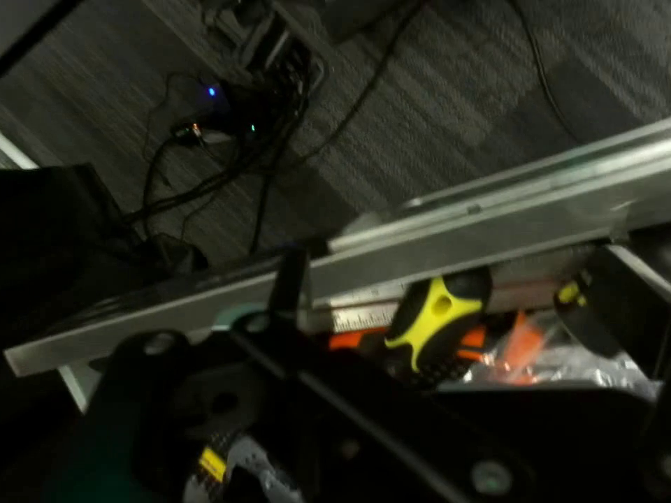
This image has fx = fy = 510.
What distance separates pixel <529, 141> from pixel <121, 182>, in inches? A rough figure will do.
about 40 inches

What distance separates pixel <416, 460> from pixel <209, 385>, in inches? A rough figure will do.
about 2 inches

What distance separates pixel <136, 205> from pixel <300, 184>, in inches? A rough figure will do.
about 18 inches

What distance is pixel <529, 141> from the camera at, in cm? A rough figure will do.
about 97 centimetres

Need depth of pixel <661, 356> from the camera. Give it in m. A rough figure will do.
about 0.12 metres

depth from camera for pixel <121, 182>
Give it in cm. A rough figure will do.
about 138 centimetres

